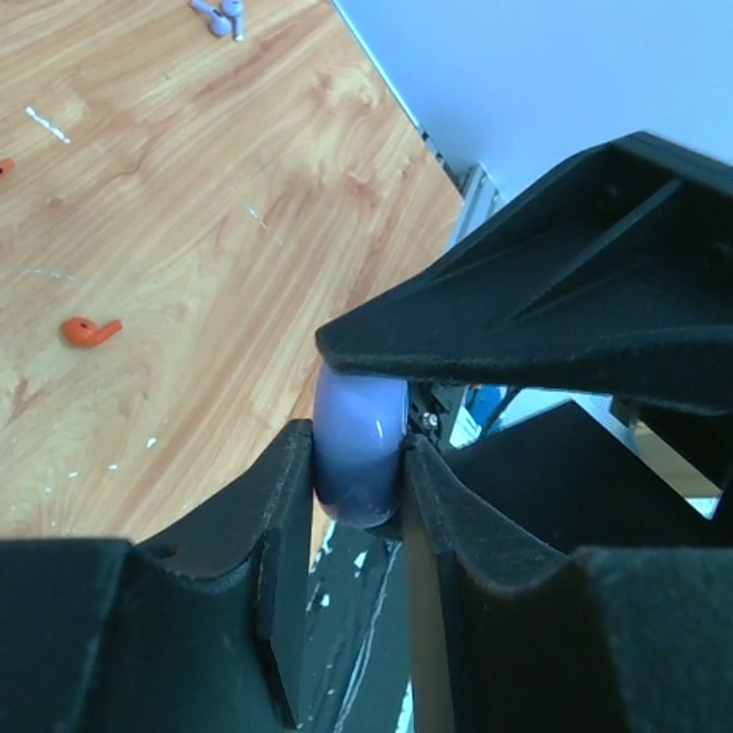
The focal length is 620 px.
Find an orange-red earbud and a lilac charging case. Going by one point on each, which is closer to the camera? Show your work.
Orange-red earbud: at (82, 332), depth ≈ 31.5 cm
Lilac charging case: at (360, 411), depth ≈ 12.7 cm
Compare the depths: 12.7 < 31.5
Closer: lilac charging case
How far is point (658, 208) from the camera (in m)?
0.12
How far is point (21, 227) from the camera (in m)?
0.32
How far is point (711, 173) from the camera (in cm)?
12.1
